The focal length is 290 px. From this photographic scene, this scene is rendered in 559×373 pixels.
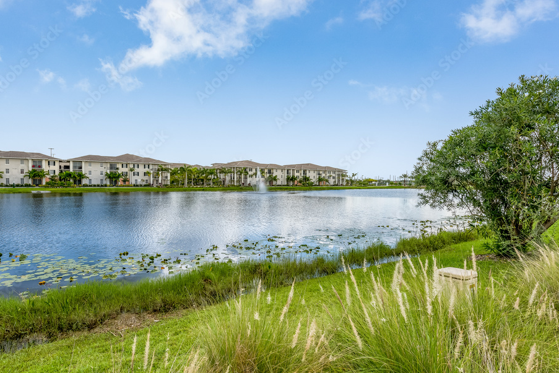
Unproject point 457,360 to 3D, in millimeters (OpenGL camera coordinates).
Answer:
(1434, -1413, -2413)

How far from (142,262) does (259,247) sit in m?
4.53

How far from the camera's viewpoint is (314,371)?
97.1 inches

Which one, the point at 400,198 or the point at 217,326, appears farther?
the point at 400,198

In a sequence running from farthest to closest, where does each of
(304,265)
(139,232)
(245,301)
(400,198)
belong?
(400,198)
(139,232)
(304,265)
(245,301)

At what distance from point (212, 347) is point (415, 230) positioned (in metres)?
16.7

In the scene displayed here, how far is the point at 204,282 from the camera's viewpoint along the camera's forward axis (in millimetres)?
6994

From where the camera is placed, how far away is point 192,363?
1934 millimetres

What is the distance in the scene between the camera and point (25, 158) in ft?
228

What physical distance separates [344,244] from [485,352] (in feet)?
35.1

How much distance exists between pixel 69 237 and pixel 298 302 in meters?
13.9

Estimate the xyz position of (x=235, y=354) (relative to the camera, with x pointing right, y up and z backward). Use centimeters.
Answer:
(-39, -149, -257)

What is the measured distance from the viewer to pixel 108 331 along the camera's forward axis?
16.1 ft

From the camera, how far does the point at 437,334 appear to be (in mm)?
2252

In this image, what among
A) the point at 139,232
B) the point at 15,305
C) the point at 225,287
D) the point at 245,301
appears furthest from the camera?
the point at 139,232

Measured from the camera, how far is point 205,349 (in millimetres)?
2762

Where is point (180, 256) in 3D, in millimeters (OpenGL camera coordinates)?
(-3781, -2671, -11001)

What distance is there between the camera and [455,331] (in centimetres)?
288

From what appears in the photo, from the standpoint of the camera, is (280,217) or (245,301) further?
(280,217)

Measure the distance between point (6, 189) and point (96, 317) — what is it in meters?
61.6

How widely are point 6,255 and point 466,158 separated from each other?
15.5 metres

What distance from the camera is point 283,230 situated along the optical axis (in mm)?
16930

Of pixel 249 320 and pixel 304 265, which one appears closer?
pixel 249 320
